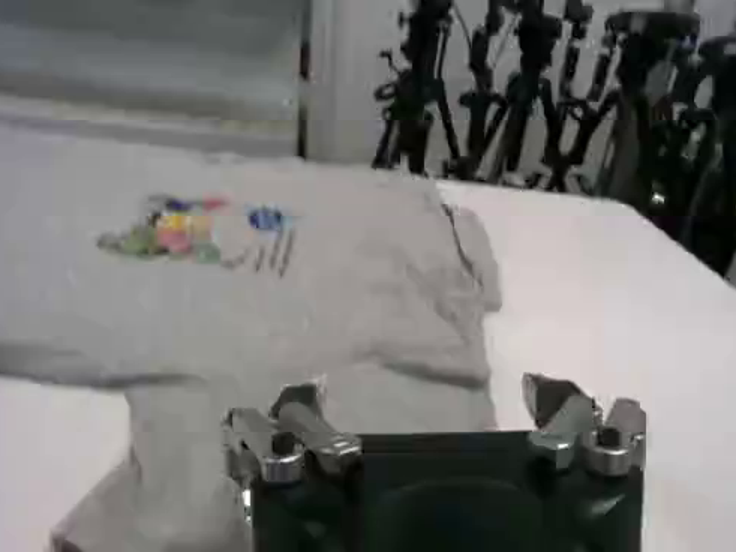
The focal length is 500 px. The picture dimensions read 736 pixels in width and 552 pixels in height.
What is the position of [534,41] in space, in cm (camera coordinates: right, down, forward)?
(38.1, -53.6, 110.8)

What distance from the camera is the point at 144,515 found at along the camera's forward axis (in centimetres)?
20.0

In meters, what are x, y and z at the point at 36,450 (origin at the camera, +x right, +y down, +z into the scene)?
(-0.143, 0.076, 0.228)

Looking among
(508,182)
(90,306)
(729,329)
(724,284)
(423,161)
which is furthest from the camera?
(508,182)

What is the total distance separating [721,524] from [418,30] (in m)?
1.088

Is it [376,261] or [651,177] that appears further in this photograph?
[651,177]

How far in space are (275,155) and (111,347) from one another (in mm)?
796

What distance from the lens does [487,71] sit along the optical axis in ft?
3.620

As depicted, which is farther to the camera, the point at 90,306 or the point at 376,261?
the point at 376,261

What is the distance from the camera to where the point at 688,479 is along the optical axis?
236 millimetres

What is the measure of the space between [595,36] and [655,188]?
632 millimetres

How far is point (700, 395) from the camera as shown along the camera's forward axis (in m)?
0.300

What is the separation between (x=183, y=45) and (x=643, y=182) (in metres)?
1.192

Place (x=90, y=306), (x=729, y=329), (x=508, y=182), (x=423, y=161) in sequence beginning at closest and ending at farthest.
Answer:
(x=90, y=306) → (x=729, y=329) → (x=423, y=161) → (x=508, y=182)

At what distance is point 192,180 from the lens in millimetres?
560

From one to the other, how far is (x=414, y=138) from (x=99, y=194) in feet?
2.239

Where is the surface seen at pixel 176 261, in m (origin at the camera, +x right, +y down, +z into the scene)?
(-0.144, -0.011, 0.391)

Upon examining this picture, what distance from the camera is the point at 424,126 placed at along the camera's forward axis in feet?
3.383

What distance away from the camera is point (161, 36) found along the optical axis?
1.301m

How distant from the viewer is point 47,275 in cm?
36.0

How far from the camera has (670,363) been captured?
0.329m

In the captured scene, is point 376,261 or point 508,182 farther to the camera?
point 508,182
